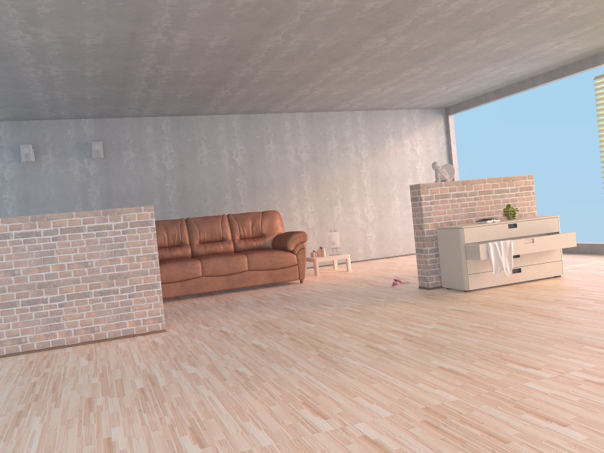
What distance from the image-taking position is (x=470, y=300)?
16.2ft

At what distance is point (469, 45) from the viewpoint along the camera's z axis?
20.0 ft

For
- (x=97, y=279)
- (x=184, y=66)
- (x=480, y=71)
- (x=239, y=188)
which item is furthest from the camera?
(x=239, y=188)

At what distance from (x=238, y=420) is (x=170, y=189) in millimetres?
6334

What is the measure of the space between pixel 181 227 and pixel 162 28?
10.9 ft

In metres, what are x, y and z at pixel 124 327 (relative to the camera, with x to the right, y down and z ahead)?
(-1.45, 0.82, 4.79)

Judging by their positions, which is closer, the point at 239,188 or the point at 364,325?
the point at 364,325

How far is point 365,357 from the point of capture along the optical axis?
3401mm

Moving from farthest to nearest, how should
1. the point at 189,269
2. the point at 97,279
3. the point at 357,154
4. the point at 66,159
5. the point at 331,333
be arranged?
1. the point at 357,154
2. the point at 66,159
3. the point at 189,269
4. the point at 97,279
5. the point at 331,333

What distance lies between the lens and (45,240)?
460 centimetres

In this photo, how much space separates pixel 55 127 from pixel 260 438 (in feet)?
22.6

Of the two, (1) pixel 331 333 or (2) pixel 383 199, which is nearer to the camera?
(1) pixel 331 333

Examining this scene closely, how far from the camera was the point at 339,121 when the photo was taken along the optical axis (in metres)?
9.44

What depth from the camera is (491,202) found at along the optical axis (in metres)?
6.03

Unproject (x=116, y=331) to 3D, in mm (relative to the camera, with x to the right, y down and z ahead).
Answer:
(-1499, 851, 4768)

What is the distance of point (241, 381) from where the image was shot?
3.18 meters

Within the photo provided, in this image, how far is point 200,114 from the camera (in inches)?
339

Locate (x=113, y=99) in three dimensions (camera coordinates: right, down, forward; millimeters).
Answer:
(-2287, -1542, 7104)

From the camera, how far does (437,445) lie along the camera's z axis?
2.09m

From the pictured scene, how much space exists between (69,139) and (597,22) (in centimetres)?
661

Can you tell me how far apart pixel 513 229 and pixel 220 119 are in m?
4.87

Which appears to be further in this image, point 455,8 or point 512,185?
point 512,185

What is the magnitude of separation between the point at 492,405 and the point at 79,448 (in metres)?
1.71
